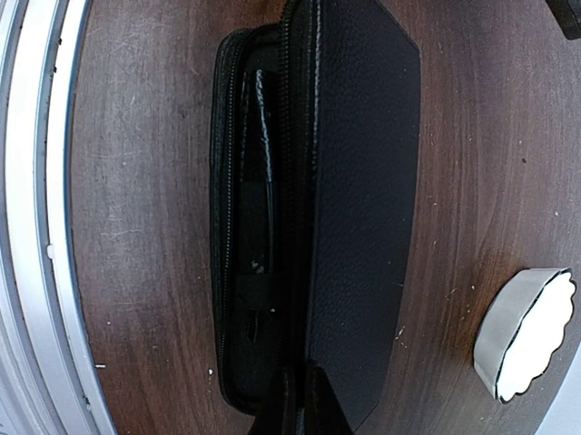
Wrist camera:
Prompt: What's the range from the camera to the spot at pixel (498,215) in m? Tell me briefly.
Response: About 0.213 m.

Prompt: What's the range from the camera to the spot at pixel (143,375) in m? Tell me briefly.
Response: About 0.152 m.

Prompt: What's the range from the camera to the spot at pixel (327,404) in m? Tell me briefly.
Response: About 0.068 m.

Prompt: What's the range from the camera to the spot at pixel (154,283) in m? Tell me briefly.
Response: About 0.147 m.

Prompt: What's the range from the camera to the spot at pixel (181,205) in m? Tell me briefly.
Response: About 0.144 m.

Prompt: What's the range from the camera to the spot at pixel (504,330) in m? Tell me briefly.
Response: About 0.196 m.

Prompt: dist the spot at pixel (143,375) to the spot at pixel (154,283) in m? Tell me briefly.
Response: Around 0.064 m, point to point.

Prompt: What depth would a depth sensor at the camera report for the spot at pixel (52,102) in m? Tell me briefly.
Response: Looks like 0.115 m.

